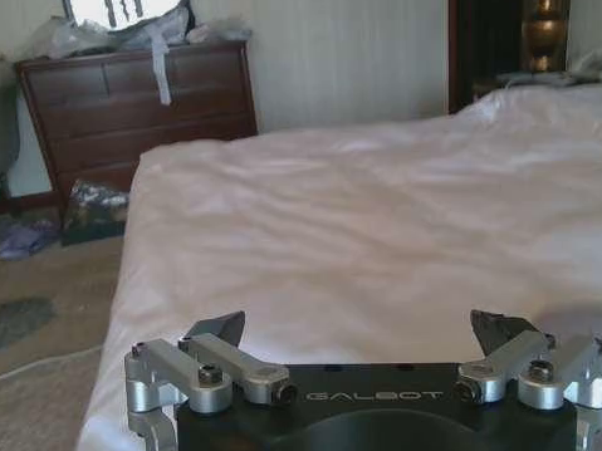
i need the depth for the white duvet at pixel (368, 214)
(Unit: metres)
Around 0.833 m.

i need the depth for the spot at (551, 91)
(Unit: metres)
Around 1.428 m.

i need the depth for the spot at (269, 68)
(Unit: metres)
Around 3.325 m.

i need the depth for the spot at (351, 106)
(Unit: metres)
Around 3.564 m.

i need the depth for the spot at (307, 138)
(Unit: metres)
Around 1.425 m.

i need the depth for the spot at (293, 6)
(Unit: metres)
Around 3.226 m.

